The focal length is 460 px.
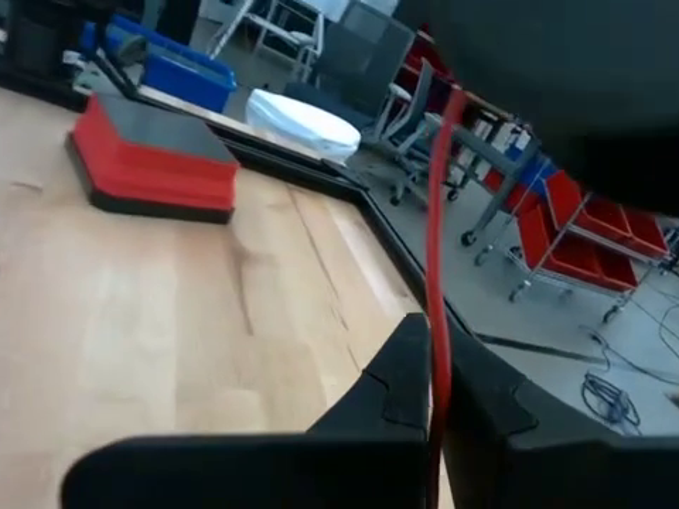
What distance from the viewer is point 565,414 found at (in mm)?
60

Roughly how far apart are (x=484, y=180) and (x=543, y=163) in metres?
0.60

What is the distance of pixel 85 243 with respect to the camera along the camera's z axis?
30.9cm

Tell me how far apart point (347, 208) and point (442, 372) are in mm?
514

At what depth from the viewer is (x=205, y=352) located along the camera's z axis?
272mm

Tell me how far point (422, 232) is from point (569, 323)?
46.13 inches

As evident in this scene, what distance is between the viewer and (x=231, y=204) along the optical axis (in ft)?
1.34

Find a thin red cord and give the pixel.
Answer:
[436,225]

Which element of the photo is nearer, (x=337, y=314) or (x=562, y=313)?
(x=337, y=314)

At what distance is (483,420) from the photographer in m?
0.06

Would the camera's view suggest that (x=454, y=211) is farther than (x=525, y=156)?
Yes

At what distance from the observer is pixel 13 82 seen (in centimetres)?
44.6

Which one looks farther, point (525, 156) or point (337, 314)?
point (525, 156)

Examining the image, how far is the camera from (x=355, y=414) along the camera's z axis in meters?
0.06

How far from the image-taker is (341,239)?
0.50 m

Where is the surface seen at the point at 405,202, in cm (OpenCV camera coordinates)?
(52.6, -40.6, 358.9)

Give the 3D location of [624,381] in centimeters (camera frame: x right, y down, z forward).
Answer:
(167.2, 74.5, 251.5)
